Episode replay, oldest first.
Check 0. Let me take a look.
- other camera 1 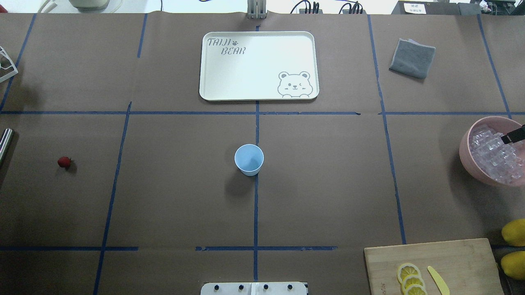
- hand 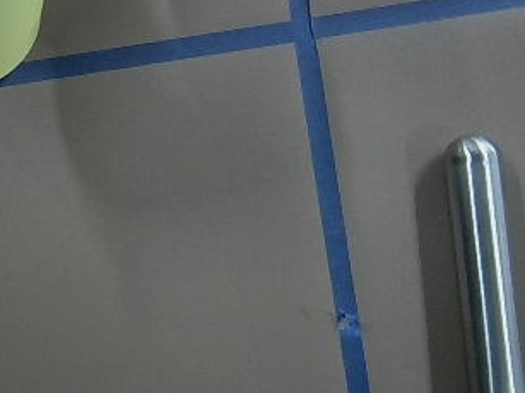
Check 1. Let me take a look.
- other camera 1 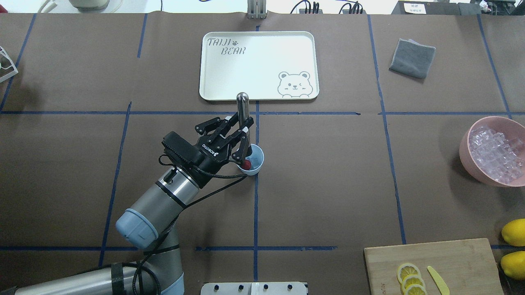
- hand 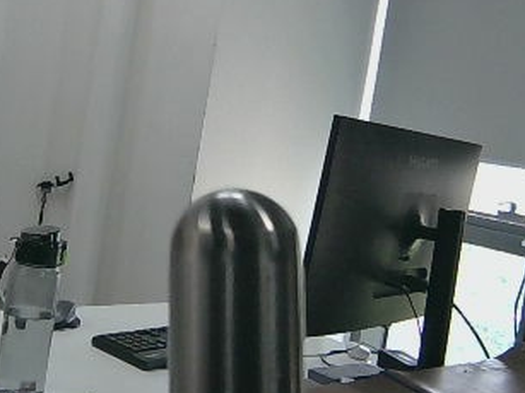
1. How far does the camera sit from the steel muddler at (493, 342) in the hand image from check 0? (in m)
Approximately 0.35 m
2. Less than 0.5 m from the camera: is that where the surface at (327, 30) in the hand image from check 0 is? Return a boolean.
True
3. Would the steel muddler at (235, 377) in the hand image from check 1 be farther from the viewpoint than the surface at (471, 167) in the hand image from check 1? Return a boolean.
False
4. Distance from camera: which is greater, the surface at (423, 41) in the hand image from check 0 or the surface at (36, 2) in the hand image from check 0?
The surface at (423, 41) in the hand image from check 0
